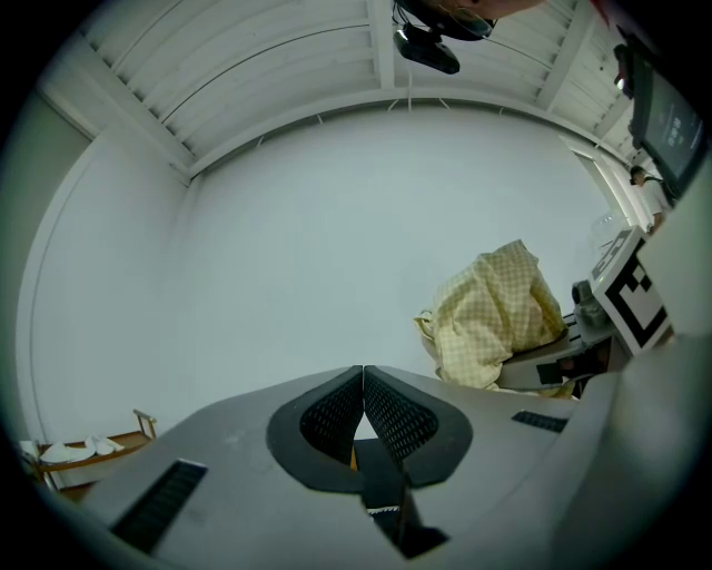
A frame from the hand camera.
quick q: the spot at pixel x=235, y=168 farther from cam than the spot at pixel x=275, y=324? Answer yes or no.
Answer: yes
Need depth of the spot at pixel x=358, y=213 from the camera. Measure in m. Roughly is fine. Number only.
Answer: 0.69
In this photo, does the spot at pixel x=239, y=312 lie less than 0.9 meters from the point the shot was taken from? Answer yes or no.
Answer: yes
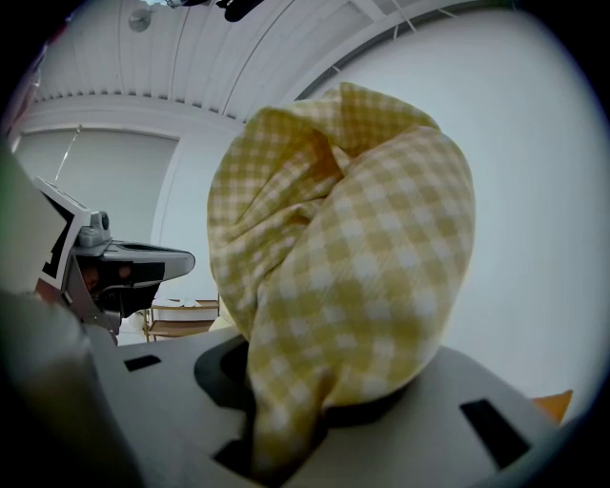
Need depth of the spot at pixel x=178, y=242 from the camera. Measure in m. Roughly is fine. Number only.
Answer: 1.05
In this photo, does the spot at pixel x=172, y=230 lie less than 2 meters from the point the shot was taken from? Answer yes or no.
Answer: yes
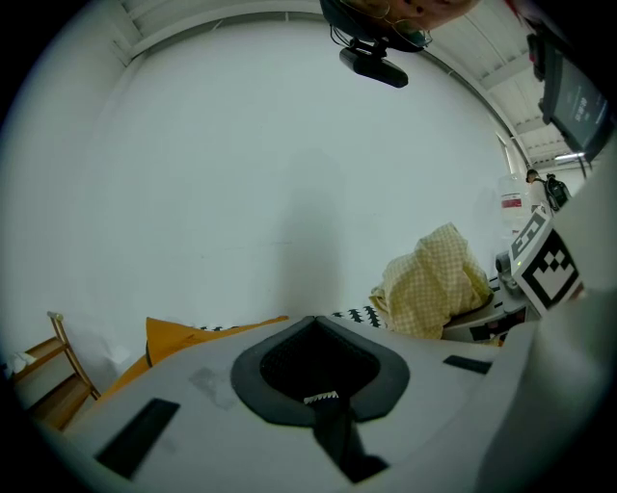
Need depth of the spot at pixel x=319, y=251 from the camera. Measure in m. Roughly is fine. Number only.
Answer: 0.39
In this photo, does the spot at pixel x=182, y=205 lie less than 0.6 meters from the point the shot was taken from? Answer yes or no.
Answer: yes
